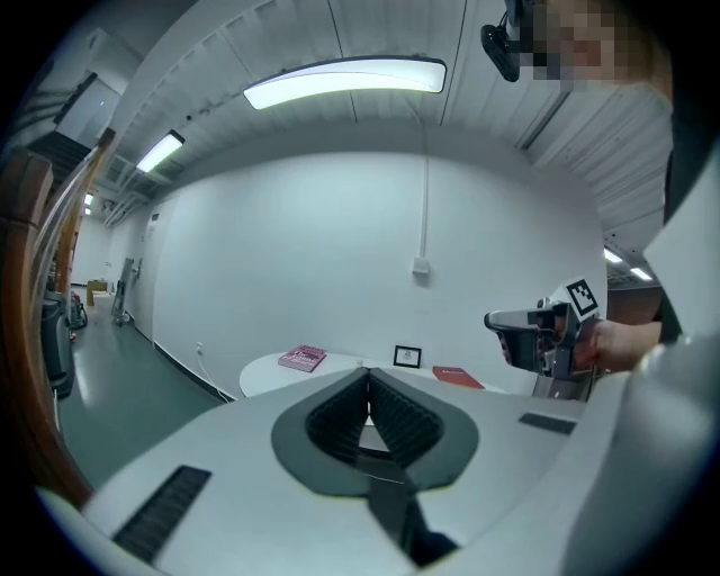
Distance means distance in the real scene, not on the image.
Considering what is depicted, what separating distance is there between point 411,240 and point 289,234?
0.82 meters

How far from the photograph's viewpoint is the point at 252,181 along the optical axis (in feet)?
4.02

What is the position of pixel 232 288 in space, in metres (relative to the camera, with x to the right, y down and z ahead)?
(-1.016, 0.010, 1.146)

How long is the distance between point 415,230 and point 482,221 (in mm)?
468

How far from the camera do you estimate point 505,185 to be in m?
0.93

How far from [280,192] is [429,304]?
4.413ft

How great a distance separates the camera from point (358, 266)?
102.3cm

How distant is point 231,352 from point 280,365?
806 mm

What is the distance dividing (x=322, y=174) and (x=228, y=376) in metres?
1.77

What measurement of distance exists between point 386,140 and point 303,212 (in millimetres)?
873

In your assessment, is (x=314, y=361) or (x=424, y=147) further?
(x=424, y=147)

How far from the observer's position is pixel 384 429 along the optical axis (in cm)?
8.5

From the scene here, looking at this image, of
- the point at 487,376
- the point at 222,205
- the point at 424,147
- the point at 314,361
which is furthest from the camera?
the point at 222,205

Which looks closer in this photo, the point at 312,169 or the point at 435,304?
the point at 435,304

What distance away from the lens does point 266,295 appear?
109.5cm

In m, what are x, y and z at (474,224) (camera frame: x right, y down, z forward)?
(0.725, -0.408, 0.946)

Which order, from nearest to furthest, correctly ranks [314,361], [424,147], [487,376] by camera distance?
[314,361] → [487,376] → [424,147]

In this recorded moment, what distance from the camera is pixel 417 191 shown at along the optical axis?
101.2 cm

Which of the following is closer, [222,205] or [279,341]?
[279,341]

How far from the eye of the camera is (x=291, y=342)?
1038 mm

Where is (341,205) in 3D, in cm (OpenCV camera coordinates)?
(-13.8, -55.5, 107.6)

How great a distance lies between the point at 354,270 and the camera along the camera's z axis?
102.3 cm

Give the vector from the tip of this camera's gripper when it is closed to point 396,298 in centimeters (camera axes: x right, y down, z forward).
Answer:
(19.4, 1.3, 86.6)

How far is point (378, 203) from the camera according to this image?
1.04 meters

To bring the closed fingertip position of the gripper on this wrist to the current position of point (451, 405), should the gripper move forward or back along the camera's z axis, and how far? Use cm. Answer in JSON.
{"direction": "back", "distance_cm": 5.0}

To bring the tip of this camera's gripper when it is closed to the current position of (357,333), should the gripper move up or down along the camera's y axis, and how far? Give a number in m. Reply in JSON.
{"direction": "down", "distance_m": 0.222}

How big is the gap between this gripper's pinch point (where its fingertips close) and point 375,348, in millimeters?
912
